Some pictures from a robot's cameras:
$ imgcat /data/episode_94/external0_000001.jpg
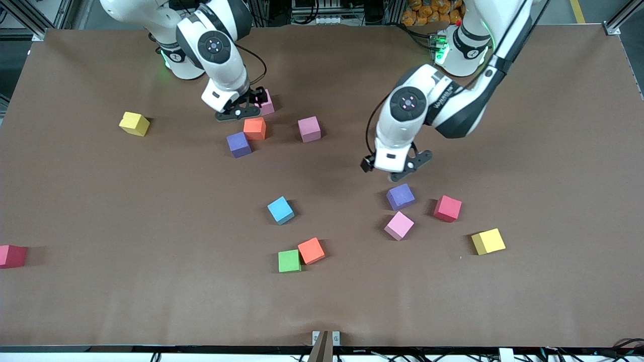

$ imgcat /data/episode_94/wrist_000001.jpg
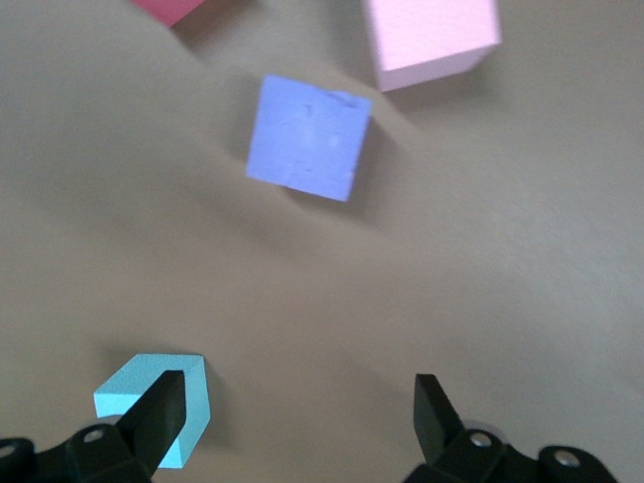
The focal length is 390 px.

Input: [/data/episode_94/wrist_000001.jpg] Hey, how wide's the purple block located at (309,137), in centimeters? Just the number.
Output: 6.3
